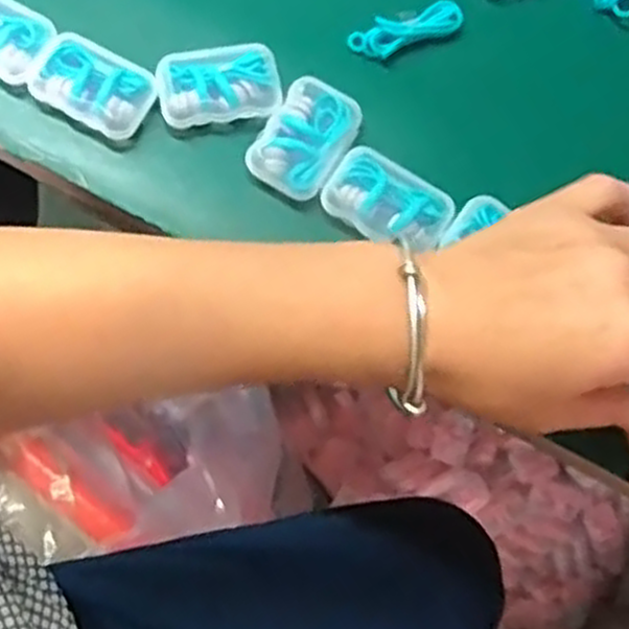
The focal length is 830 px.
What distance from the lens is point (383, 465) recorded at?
967mm

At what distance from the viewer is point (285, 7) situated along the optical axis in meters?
0.43

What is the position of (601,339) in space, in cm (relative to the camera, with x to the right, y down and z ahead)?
(9.4, 0.7, 29.3)

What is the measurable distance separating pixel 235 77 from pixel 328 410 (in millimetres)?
637

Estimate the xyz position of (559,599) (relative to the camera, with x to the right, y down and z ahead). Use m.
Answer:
(0.279, 0.327, 1.044)

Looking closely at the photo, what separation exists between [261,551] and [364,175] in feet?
0.91

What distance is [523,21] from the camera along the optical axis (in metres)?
0.44

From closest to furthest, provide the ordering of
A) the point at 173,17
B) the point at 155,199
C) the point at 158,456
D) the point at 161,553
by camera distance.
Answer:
the point at 155,199
the point at 173,17
the point at 161,553
the point at 158,456

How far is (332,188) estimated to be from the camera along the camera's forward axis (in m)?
0.38

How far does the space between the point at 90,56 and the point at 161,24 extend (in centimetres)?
7.1

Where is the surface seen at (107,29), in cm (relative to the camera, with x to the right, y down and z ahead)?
(-11.1, -15.3, 42.3)

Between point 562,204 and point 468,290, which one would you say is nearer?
point 468,290

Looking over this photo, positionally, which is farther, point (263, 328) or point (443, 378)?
point (443, 378)

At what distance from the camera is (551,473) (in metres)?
1.00

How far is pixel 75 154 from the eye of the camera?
0.37 meters

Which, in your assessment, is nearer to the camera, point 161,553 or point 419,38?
point 419,38

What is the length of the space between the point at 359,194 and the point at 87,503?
329mm

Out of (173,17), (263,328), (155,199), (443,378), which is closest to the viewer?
(263,328)

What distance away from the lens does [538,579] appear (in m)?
1.03

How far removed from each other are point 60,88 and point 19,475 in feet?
0.99

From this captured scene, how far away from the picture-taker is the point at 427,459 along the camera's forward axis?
37.72 inches

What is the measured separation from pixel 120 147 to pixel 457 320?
18.0 cm

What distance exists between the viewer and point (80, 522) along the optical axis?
566 mm
